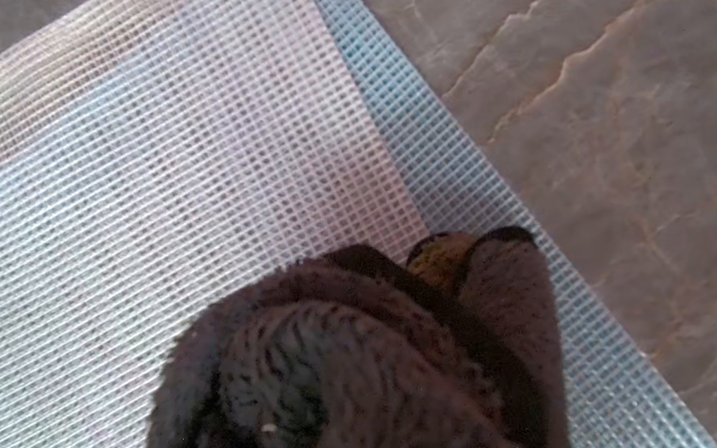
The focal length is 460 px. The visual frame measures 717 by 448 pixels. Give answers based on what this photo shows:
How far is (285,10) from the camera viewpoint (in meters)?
0.17

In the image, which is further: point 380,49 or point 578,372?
point 380,49

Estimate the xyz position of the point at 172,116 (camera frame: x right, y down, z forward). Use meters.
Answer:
(-0.062, -0.032, 0.163)

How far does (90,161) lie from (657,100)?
0.610 feet

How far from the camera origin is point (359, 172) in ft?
0.50

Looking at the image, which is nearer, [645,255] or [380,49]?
[645,255]

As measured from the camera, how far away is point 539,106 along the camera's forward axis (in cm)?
15.0

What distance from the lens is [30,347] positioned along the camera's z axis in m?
0.15

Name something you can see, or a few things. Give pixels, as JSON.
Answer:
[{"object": "dark grey cloth", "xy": [370, 440]}]

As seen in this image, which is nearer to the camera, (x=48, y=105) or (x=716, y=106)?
(x=716, y=106)

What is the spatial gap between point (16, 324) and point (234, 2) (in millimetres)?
124

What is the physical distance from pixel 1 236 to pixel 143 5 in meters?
0.09

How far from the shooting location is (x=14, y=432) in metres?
0.15

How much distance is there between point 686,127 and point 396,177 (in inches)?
3.61

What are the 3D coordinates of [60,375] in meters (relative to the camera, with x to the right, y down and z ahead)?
(-0.096, 0.047, 0.150)

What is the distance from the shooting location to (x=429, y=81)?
0.15 metres

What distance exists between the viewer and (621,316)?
0.444ft

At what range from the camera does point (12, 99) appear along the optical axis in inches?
6.73
